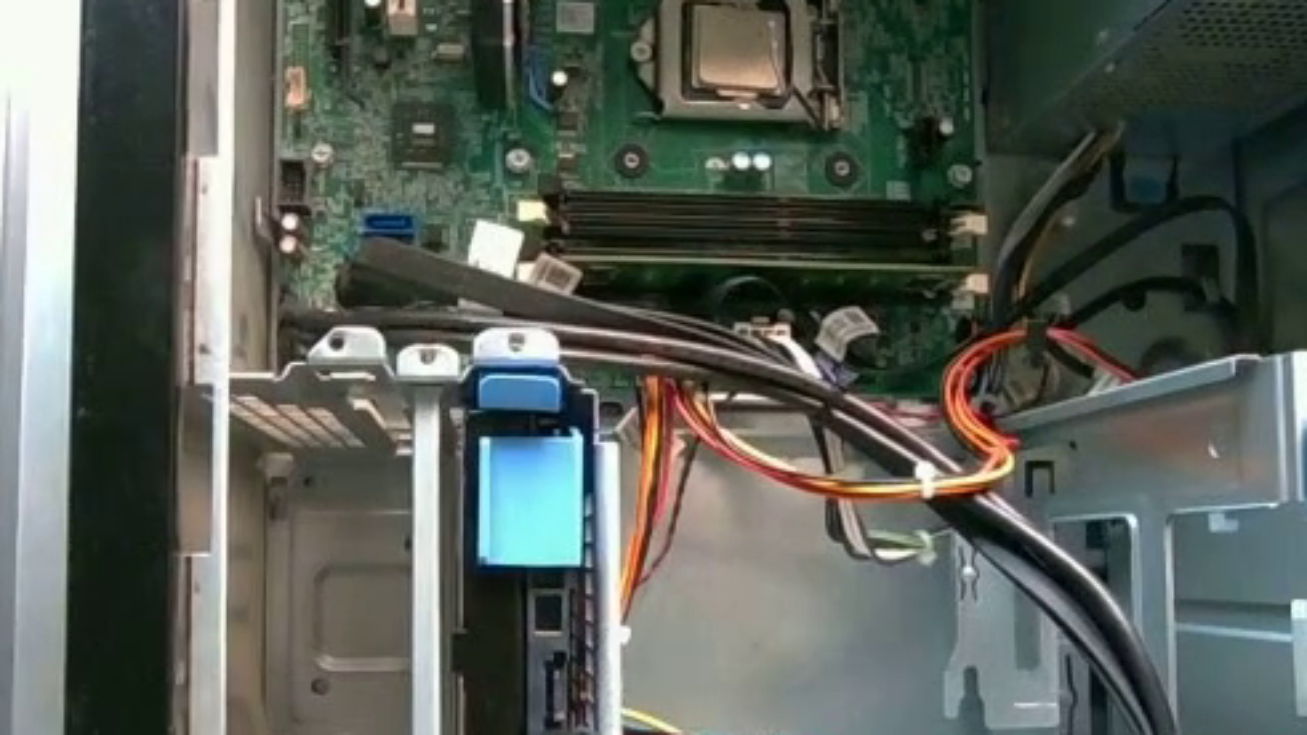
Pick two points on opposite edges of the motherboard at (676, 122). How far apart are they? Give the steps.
Actual size ≈ 24.3 cm
Edges: (280, 122), (975, 122)
Size in pixels = 975 − 280 = 695 px
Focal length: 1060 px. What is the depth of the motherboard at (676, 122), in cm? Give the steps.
Depth = focal length × actual size / size in pixels = 1060 × 24.3 / 695 = 37.1 cm
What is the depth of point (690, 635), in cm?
37.4
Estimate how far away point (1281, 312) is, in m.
0.368
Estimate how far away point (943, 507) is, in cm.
28.9
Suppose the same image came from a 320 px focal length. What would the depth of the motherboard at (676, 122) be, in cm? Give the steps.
Depth = focal length × actual size / size in pixels = 320 × 24.3 / 695 = 11.2 cm
